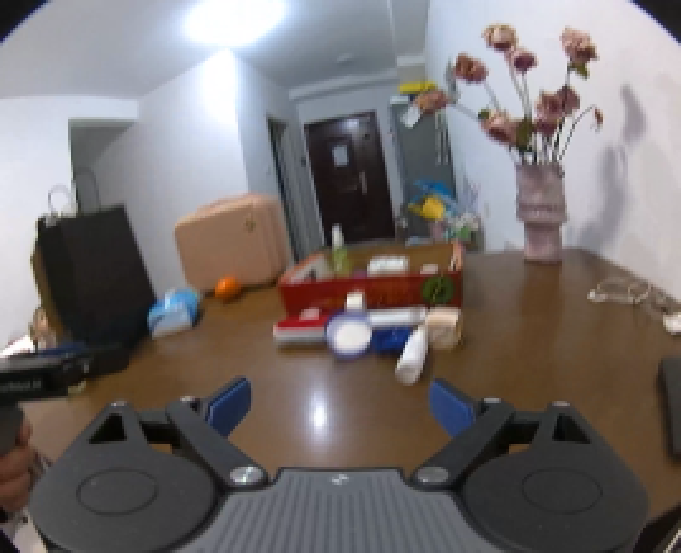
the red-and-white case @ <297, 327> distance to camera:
47.2 centimeters
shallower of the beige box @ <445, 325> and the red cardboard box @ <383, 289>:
the beige box
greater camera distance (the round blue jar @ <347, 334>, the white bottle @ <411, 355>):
the round blue jar
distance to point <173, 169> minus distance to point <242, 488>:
280.7 centimeters
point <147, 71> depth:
212.1 centimeters
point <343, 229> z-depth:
505.9 centimeters
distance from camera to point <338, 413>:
31.9 centimeters
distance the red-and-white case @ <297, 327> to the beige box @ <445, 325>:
21.5 centimeters
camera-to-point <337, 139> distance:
451.8 centimeters
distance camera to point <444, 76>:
214.9 centimeters
